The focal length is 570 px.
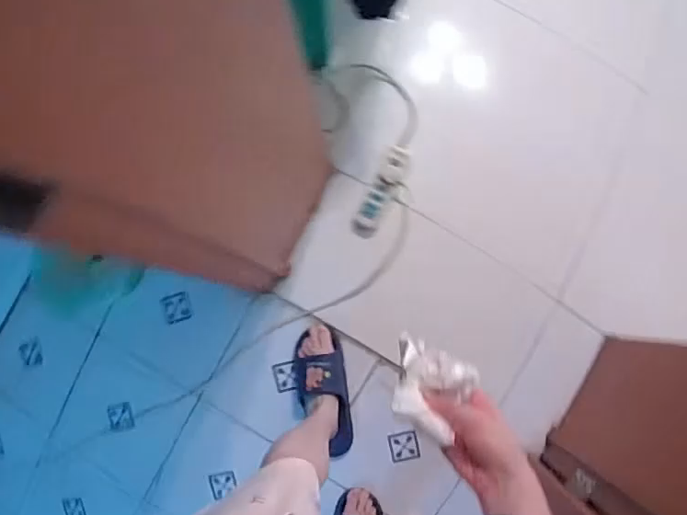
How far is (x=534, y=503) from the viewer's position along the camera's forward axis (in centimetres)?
46.2

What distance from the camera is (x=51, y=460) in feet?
3.869

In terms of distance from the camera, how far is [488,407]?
501 millimetres

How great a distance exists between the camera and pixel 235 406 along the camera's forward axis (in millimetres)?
1186

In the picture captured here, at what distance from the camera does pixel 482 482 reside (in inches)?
19.12

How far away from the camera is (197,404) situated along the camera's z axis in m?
1.194

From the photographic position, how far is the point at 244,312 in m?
1.202
